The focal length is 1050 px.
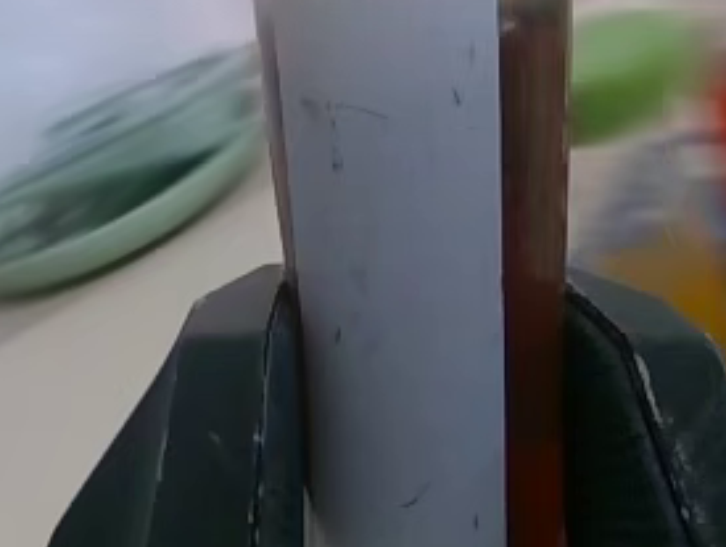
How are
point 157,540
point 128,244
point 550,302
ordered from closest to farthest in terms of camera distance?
point 157,540 → point 550,302 → point 128,244

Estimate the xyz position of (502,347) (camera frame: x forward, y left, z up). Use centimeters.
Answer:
(8.2, -1.1, -0.6)

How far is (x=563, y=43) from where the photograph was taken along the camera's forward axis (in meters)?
0.082

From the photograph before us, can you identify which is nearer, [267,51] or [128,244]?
[267,51]

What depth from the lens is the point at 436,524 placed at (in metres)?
0.085

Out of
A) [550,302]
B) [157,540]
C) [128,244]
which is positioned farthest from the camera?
[128,244]

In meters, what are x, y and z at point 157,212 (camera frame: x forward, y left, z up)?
(0.505, 0.100, 0.030)

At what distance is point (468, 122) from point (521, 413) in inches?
0.95

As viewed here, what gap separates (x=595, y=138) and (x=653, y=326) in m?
0.104

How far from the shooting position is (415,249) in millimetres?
78

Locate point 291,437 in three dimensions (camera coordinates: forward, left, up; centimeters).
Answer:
(8.1, 0.6, -1.3)

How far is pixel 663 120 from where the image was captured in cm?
17.7

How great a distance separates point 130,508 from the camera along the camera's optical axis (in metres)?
0.066

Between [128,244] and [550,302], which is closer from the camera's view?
[550,302]

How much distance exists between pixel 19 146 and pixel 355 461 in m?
0.606

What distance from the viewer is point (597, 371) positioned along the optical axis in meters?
0.079

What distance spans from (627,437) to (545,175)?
0.069ft

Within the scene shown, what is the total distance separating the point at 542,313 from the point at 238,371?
0.025 m

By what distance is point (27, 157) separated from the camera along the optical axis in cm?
64.8

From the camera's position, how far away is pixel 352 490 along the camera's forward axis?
0.284 ft

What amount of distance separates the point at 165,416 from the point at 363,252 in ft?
0.063

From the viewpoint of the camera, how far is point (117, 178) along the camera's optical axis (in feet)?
1.701
